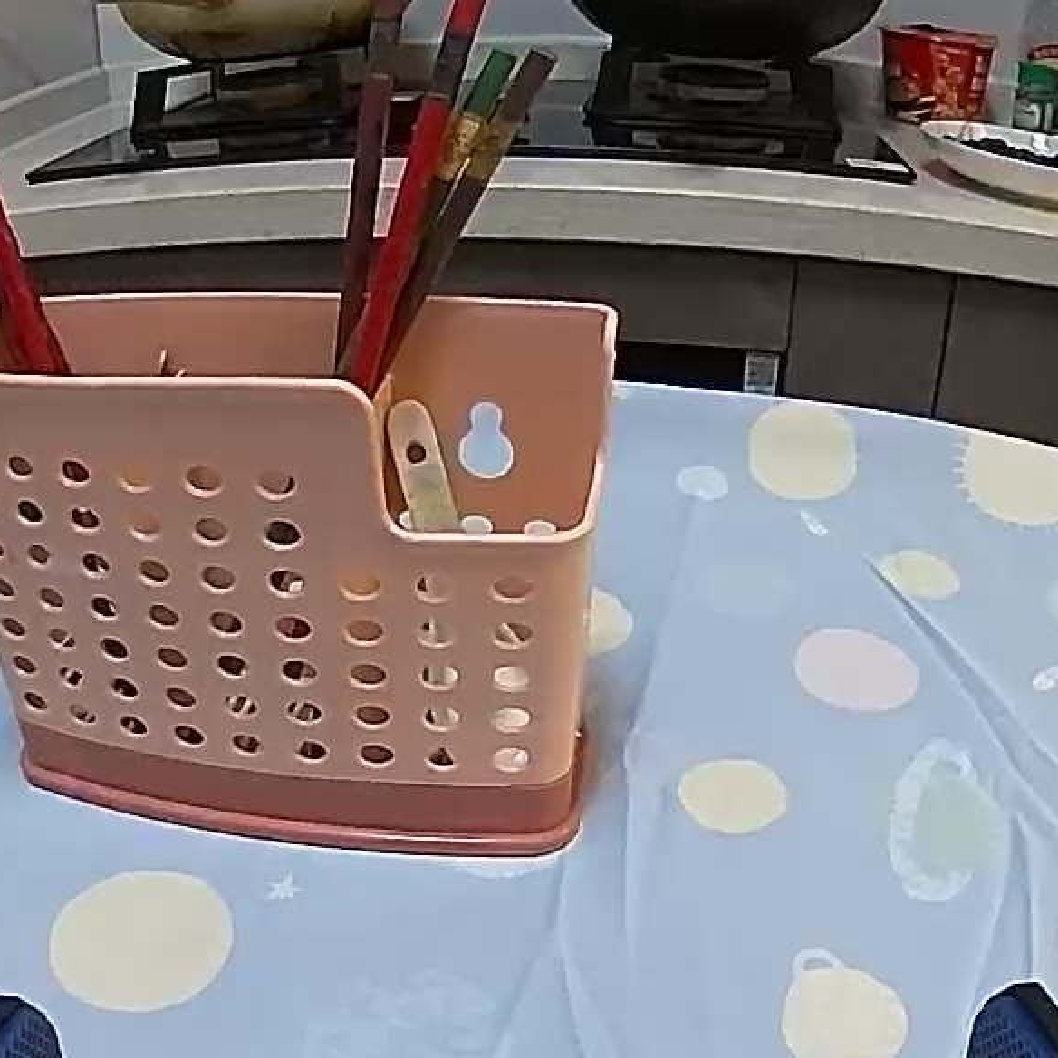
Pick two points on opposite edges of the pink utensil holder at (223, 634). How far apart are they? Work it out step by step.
True size: about 15.9 cm
Edge pixels: (249, 834), (268, 293)
Size in the image = sqrt((268 - 249)^2 + (834 - 293)^2) = 541 px
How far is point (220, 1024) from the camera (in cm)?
27.6
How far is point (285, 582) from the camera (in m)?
0.281
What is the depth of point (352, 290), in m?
0.286
